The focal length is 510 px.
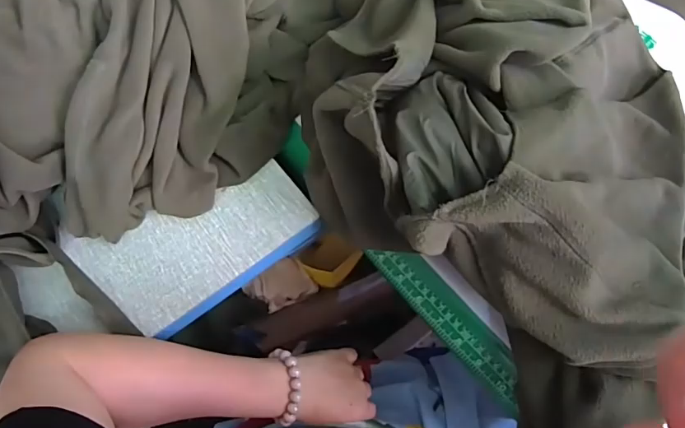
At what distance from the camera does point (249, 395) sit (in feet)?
1.24

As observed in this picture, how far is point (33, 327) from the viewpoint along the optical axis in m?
0.38

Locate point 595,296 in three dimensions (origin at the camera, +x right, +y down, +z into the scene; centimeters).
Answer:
(15.8, 5.7, 29.2)

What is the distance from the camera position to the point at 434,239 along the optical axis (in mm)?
303

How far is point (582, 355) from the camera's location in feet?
0.95

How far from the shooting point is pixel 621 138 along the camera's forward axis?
1.268 ft

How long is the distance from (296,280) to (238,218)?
41.3 cm

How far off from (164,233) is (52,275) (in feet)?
0.39

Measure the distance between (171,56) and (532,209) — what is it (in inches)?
11.58

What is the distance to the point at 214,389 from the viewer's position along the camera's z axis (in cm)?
36.9

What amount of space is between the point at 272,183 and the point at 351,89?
149 millimetres

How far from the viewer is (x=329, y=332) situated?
44.68 inches

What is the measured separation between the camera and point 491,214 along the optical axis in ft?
0.93

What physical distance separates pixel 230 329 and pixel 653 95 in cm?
67.0

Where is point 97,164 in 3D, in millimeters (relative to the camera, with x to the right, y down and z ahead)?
(-192, -33, 367)

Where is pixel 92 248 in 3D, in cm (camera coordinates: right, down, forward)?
(-22.5, 3.8, 42.2)

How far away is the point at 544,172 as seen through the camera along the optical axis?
32.2 cm

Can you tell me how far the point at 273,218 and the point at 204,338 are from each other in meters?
0.42
